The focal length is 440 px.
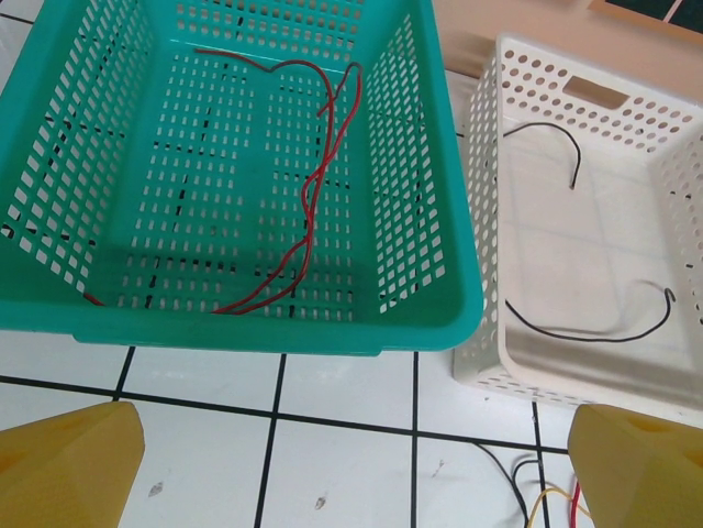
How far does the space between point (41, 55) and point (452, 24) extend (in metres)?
0.38

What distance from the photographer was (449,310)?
0.800 feet

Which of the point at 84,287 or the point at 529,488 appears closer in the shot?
the point at 84,287

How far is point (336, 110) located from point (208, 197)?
0.16 meters

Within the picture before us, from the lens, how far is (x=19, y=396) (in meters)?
0.26

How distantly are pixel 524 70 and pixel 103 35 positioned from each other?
1.232 ft

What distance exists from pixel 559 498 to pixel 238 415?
237mm

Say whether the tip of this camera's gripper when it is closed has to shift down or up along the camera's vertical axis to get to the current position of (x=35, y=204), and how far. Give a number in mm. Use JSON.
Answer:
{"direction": "up", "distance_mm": 69}

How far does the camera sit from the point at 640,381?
371 mm

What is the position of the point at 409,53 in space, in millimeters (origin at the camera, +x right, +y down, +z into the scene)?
(49, -175, 356)

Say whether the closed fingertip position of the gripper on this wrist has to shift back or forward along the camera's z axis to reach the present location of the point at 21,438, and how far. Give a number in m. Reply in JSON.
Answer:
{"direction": "back", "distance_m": 0.020}

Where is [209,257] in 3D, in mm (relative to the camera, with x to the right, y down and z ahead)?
(-104, -6, 322)

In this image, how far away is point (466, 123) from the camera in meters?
0.45

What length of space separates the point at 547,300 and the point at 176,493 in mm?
324

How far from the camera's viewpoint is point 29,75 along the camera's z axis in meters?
0.24

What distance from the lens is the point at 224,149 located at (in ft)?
1.21

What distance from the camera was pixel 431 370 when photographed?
0.33m

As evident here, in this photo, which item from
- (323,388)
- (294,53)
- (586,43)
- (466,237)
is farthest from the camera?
(586,43)

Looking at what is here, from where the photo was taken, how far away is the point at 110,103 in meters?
0.32

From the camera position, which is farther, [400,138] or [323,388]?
[400,138]

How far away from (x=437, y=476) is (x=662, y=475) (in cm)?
25.5

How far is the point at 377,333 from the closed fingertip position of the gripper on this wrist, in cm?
12.4

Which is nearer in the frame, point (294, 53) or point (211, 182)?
point (211, 182)

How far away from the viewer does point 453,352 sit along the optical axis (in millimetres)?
341

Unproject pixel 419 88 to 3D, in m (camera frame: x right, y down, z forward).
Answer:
(0.053, -0.136, 0.333)

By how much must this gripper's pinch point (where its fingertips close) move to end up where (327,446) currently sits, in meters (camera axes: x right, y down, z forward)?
(-0.016, 0.085, 0.195)

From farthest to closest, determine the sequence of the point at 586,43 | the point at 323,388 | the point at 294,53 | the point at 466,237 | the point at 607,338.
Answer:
the point at 586,43, the point at 294,53, the point at 607,338, the point at 323,388, the point at 466,237
